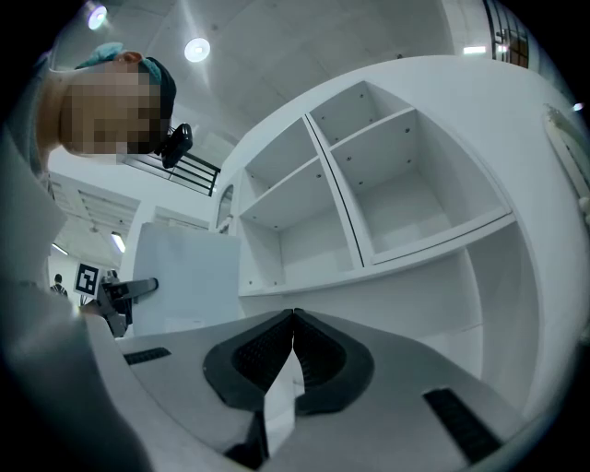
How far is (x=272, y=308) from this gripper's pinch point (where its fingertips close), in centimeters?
48.6

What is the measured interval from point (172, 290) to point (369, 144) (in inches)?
23.21

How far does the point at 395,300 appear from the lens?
34.6 centimetres

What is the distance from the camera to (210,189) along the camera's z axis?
7.117 feet

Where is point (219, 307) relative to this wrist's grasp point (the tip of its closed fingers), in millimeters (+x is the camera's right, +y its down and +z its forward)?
(-164, 108, 169)

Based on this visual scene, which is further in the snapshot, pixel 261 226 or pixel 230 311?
pixel 261 226

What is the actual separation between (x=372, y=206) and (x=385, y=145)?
21.4 cm

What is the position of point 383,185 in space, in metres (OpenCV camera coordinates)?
(0.328, -0.188, 0.446)

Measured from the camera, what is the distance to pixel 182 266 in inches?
9.74

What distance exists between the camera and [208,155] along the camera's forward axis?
3.10 meters

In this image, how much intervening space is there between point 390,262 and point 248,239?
496 millimetres

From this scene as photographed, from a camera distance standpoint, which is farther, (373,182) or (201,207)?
(201,207)

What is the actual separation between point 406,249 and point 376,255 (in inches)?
1.93

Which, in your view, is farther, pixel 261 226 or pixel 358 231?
pixel 261 226

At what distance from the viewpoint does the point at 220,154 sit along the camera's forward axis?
3.31m

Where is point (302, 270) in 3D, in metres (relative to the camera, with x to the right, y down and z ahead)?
(0.033, 0.144, 0.581)

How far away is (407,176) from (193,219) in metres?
2.24

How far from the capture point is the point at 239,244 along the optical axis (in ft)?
1.12

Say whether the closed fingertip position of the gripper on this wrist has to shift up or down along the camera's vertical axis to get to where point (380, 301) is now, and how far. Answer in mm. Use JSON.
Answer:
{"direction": "down", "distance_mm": 151}

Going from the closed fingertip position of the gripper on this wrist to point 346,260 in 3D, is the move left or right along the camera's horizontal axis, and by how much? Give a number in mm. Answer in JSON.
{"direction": "right", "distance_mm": 189}

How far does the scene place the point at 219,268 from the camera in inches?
11.73

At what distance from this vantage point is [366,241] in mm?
251

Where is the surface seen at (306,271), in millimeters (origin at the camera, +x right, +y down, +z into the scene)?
(48, 145, 569)

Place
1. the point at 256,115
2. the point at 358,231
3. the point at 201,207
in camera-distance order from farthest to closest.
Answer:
the point at 256,115
the point at 201,207
the point at 358,231

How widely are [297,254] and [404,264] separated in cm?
46.9

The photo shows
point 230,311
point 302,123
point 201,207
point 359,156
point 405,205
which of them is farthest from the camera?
point 201,207

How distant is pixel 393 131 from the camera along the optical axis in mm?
268
